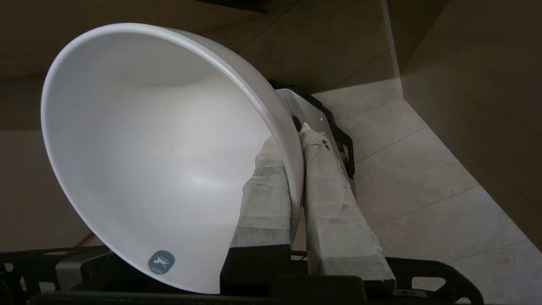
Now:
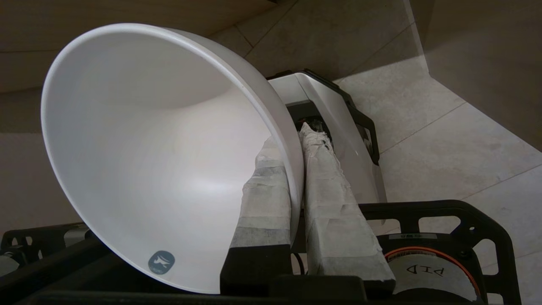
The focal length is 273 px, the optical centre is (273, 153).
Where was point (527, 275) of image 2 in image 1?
[466, 273]
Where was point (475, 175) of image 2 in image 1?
[434, 188]
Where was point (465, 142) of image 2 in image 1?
[428, 159]
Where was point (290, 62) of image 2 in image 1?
[274, 71]
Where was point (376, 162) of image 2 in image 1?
[351, 176]
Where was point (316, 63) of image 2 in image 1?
[299, 75]
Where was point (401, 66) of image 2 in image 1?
[378, 86]
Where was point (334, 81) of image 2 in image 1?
[316, 94]
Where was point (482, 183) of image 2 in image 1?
[438, 195]
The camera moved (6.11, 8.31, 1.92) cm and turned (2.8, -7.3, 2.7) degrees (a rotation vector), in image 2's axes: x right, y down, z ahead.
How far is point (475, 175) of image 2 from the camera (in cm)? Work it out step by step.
Match in image 1: (434, 188)
Lens distortion: small
With the camera's turn undone = (434, 188) rotated by (-2.8, 7.3, -2.7) degrees = (488, 196)
Shift in y = 196 − 175 = 21 px
Pixels from centre = 196 − 153 = 43 px
Depth = (focal length × move down − pixels from centre × move ahead) / shift = (273 × 8.31 − 43 × 1.92) / 21 = (2268.63 − 82.56) / 21 = 2186.07 / 21 = 104.1 cm
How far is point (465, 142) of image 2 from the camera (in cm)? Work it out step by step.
Match in image 1: (428, 159)
Lens distortion: small
With the camera's turn undone = (428, 159) rotated by (-2.8, 7.3, -2.7) degrees = (479, 165)
Shift in y = 165 − 142 = 23 px
Pixels from centre = 165 − 153 = 12 px
Depth = (focal length × move down − pixels from centre × move ahead) / shift = (273 × 8.31 − 12 × 1.92) / 23 = (2268.63 − 23.04) / 23 = 2245.59 / 23 = 97.6 cm
